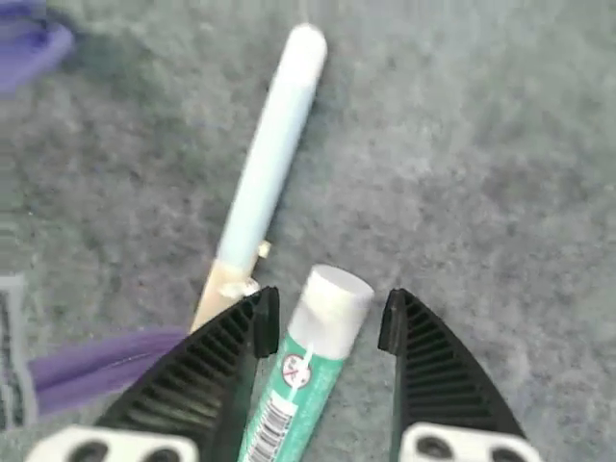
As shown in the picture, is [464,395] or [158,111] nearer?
[464,395]

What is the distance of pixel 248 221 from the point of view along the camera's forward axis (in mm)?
139

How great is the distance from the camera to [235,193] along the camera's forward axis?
149 millimetres

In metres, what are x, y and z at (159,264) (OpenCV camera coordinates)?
(-0.053, 0.014, 0.160)

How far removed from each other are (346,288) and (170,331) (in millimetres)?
71

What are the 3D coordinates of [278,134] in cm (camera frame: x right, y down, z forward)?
(-0.7, -2.8, 13.2)

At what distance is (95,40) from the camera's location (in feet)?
0.486

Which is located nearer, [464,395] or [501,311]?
[464,395]

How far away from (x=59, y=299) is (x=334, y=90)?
13.2cm

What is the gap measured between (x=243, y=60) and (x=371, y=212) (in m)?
0.064

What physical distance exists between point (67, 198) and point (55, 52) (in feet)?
0.167

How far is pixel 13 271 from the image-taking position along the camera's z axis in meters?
0.173

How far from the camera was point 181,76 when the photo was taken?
145mm

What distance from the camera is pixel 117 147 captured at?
0.154 metres

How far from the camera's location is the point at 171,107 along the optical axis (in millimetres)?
148

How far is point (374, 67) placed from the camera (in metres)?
0.132
